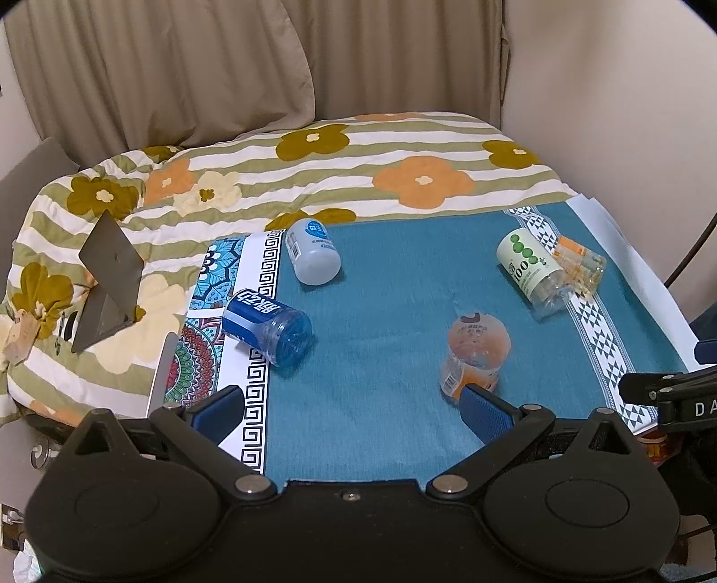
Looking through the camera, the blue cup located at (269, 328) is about 33.8 centimeters away.
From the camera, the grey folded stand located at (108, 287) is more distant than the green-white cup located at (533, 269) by 23.2 centimeters.
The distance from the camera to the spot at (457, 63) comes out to 118.1 centimeters.
